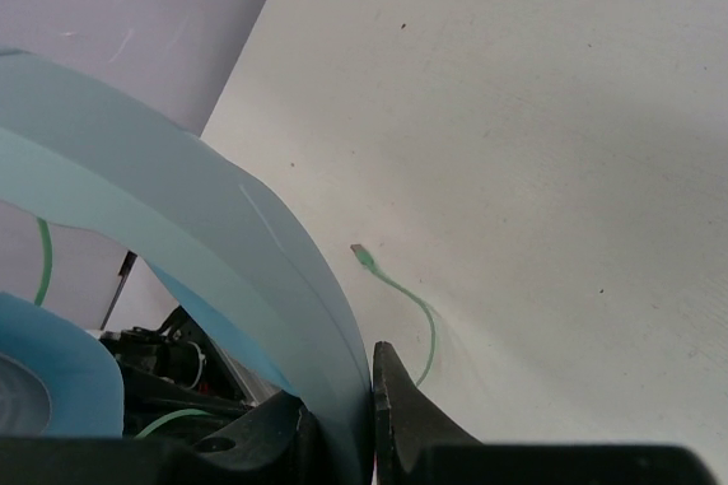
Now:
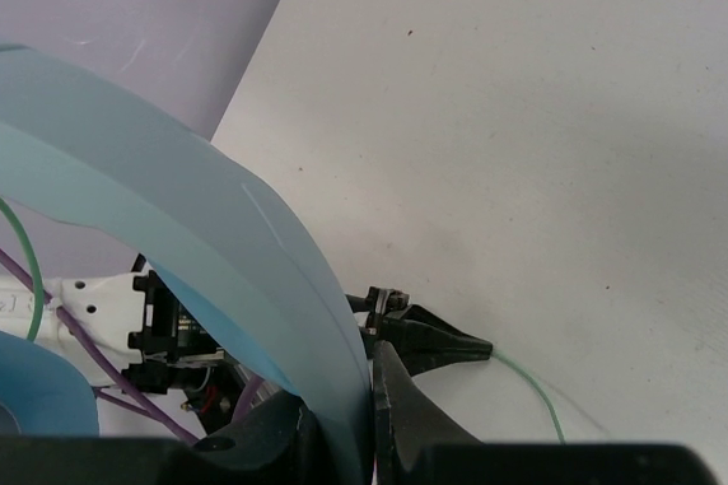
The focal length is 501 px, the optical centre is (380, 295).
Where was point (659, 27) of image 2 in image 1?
[657, 25]
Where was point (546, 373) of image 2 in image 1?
[539, 377]
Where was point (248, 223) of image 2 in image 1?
moved
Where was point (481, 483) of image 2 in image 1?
on the gripper
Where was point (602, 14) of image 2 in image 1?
[599, 11]
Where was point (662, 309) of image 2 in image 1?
[656, 315]
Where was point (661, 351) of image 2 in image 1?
[655, 357]
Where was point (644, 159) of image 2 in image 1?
[640, 161]
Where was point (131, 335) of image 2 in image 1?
moved
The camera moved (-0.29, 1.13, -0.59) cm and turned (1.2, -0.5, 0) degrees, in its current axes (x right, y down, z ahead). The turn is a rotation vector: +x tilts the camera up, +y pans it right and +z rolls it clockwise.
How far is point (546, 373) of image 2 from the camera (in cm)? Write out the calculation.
Match in image 1: (539, 377)
Lens distortion: small
Corrected for the turn = (539, 377) rotated by (-1.2, 0.5, 0) degrees = (544, 388)
Parallax in y = 388 - 373 = 15 px
Pixels from centre = 388 - 295 = 93 px
Depth = (focal length * move down - pixels from centre * move ahead) / parallax = (501 * 1.13 - 93 * (-0.59)) / 15 = (566.13 - (-54.87)) / 15 = 621 / 15 = 41.4 cm
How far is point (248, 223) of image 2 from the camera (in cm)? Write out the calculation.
Match in image 1: it moved, so can't triangulate
Depth by eye ≈ 8.2 cm
